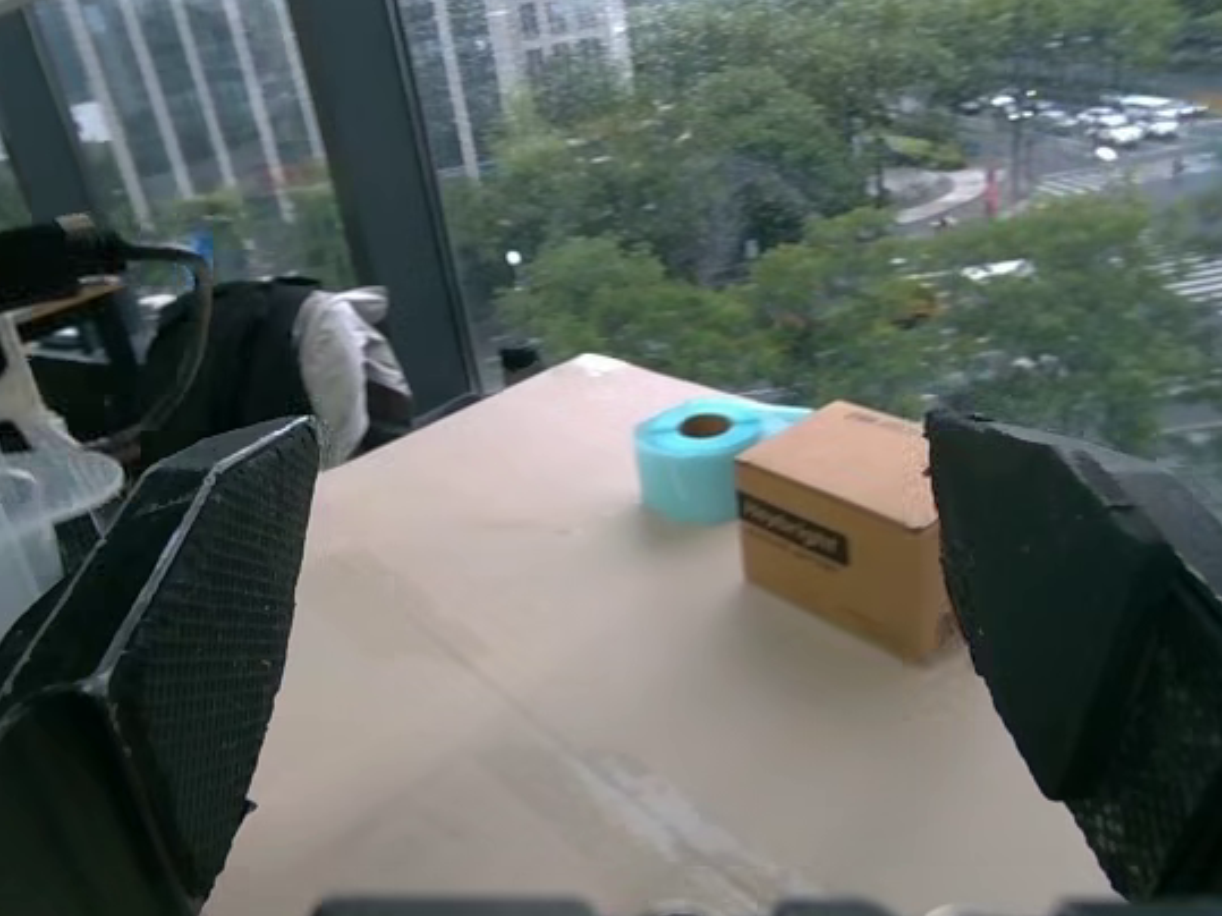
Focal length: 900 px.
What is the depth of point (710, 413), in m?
0.642
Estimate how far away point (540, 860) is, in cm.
40.4
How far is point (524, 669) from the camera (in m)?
0.521
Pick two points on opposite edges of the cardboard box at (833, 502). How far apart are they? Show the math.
Real size ~ 13.6 cm
Edge pixels: (819, 409), (854, 633)
Apparent size = sqrt((854 - 819)**2 + (633 - 409)**2) = 227 px
